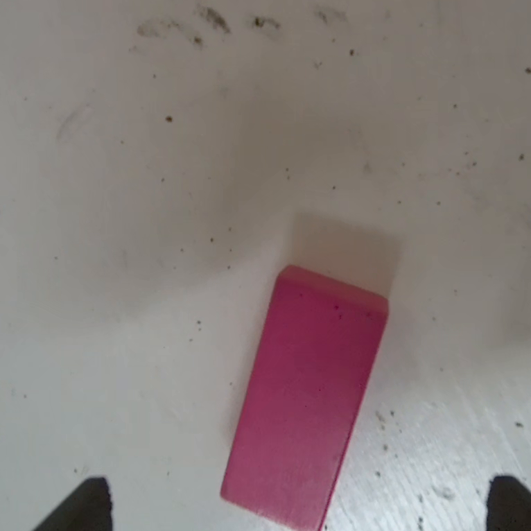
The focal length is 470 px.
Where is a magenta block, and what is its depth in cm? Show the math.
Position in the image: (306, 401)
Edges: (248, 384), (356, 418)
Apparent size = sqrt((356 - 248)**2 + (418 - 384)**2) = 113 px
Actual size ~ 2.9 cm
Depth = focal length * actual size / apparent size = 470 * 2.9 / 113 = 12.1 cm
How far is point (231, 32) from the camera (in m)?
0.129
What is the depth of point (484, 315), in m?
0.125
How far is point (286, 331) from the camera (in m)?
0.119
